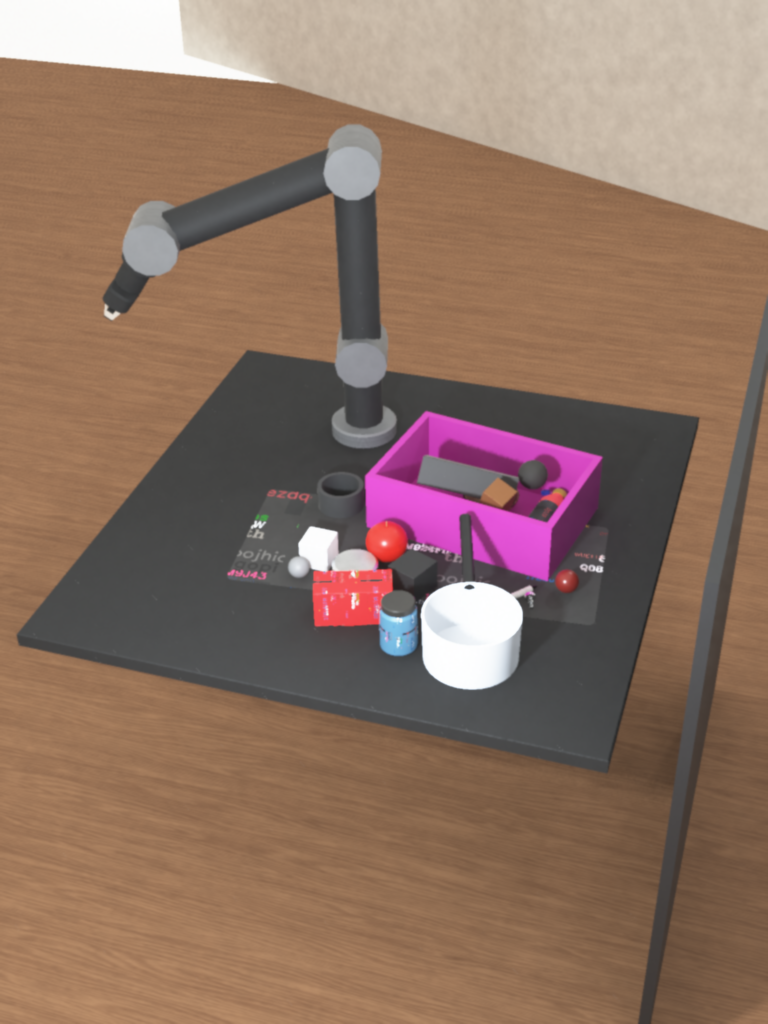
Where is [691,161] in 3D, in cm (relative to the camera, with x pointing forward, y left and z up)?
(568.1, -125.1, 142.6)

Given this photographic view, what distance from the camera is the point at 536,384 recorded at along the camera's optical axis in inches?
182.87

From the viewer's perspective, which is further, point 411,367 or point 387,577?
point 411,367

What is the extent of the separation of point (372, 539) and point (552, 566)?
337 mm

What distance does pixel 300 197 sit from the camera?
2639 mm

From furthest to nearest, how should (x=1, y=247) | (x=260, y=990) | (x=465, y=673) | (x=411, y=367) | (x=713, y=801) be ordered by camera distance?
(x=1, y=247) → (x=411, y=367) → (x=713, y=801) → (x=260, y=990) → (x=465, y=673)

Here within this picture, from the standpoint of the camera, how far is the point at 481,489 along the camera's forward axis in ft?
8.683

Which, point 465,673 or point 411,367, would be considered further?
point 411,367

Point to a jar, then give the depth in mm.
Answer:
(398, 623), 2369 mm

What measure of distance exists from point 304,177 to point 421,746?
4.547 ft

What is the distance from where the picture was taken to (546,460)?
2746mm

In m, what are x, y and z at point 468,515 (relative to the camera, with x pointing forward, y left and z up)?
(2.542, -0.154, -0.006)

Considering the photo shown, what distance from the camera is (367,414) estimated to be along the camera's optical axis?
2.931m

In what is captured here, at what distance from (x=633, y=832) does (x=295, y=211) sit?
11.435ft

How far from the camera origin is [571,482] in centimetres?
274.5

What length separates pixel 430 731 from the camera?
2.297 metres

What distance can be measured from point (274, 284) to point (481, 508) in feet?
9.515

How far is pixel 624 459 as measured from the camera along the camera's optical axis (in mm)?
2902

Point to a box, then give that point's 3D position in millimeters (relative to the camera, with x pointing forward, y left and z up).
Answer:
[349, 596], at (2448, 60, -148)
